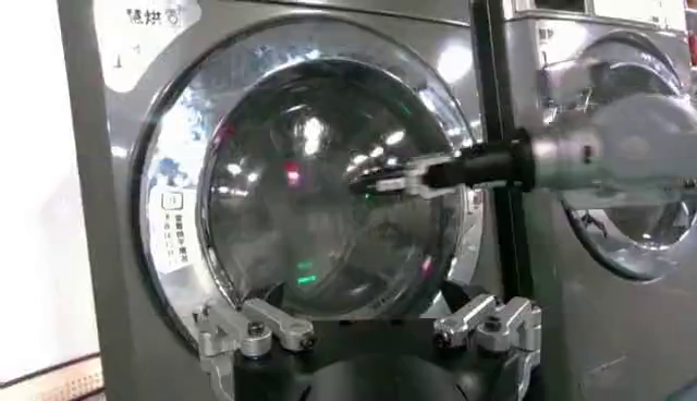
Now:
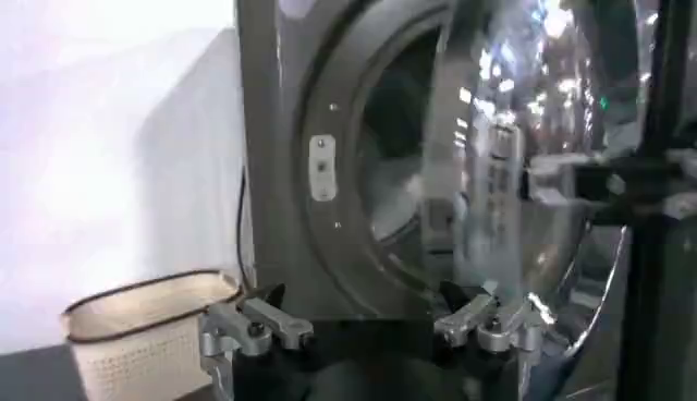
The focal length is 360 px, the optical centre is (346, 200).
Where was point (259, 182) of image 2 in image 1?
[94, 244]
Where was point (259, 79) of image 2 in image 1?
[88, 144]
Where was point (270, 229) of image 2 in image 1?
[108, 291]
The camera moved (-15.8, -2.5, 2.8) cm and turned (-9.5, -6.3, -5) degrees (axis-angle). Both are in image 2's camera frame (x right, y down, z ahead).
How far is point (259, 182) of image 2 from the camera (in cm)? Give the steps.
Same point in image 1: (94, 244)
Lens distortion: small
Without the rotation = (94, 244) rotated by (9.5, 6.3, 5) degrees = (149, 164)
Shift in x = 149 - 259 = -110 px
Pixels from centre = 149 - 346 = -197 px
Depth = (focal length × move right - pixels from centre × move ahead) / shift = (360 × (-15.8) - (-197) × 2.8) / (-110) = (-5688 - (-551.6)) / (-110) = -5136.4 / (-110) = 46.7 cm
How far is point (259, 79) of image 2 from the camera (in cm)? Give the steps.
Same point in image 1: (88, 144)
Lens distortion: small
Without the rotation = (88, 144) rotated by (9.5, 6.3, 5) degrees = (142, 66)
Shift in x = 142 - 259 = -117 px
Pixels from centre = 142 - 346 = -204 px
Depth = (focal length × move right - pixels from centre × move ahead) / shift = (360 × (-15.8) - (-204) × 2.8) / (-117) = (-5688 - (-571.2)) / (-117) = -5116.8 / (-117) = 43.7 cm
